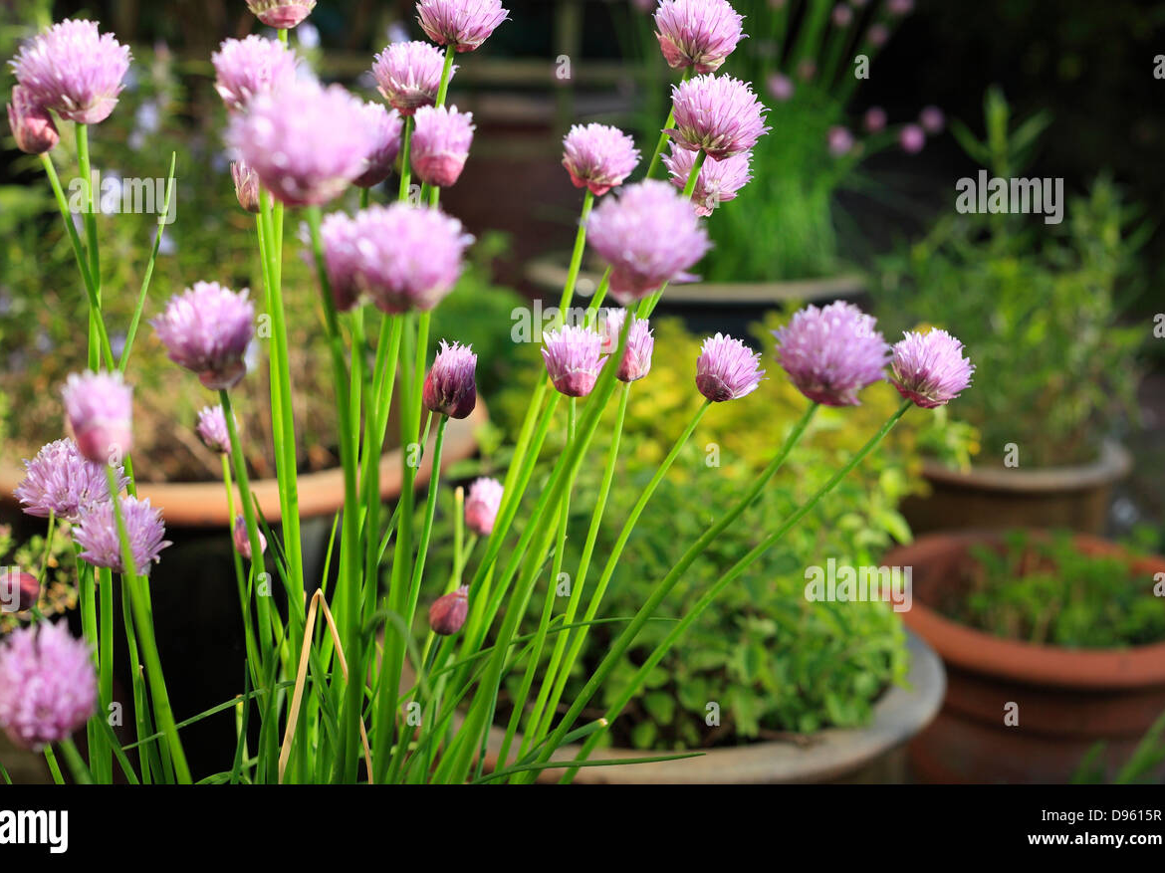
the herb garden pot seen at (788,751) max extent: 288 mm
